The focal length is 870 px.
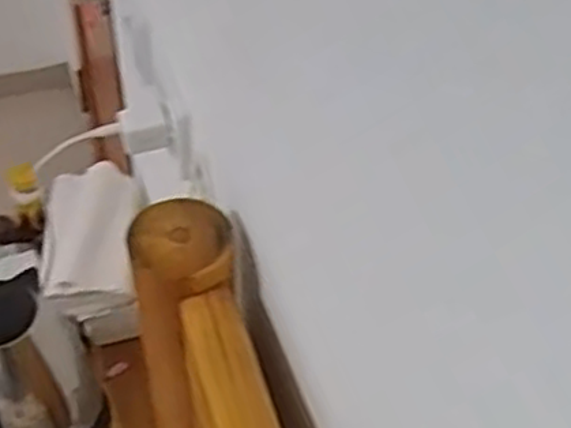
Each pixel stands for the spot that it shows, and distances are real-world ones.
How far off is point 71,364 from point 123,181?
254mm

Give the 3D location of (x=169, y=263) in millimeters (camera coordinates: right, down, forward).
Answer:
(-80, 34, 592)

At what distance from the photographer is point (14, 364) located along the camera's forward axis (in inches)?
35.85

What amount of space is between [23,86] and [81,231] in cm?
141.5

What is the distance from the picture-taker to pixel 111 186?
114.9cm

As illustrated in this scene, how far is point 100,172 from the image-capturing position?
117.2cm

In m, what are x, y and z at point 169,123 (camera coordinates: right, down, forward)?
(-0.103, -0.080, 0.760)

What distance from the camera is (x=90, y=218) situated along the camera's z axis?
1.13 m

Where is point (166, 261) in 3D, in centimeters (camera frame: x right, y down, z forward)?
(-8.2, 3.2, 59.6)

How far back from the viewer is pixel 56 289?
1.05 m

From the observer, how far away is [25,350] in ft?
2.96

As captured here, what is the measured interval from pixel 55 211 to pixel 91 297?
0.17 metres

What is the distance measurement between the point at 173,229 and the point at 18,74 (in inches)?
76.01

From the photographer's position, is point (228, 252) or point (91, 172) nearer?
point (228, 252)

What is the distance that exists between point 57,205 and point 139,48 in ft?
1.27

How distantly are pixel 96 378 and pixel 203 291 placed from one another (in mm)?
598

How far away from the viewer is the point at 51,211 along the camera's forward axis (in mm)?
1170

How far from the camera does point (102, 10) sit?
1.17 metres

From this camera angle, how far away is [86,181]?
3.856 feet
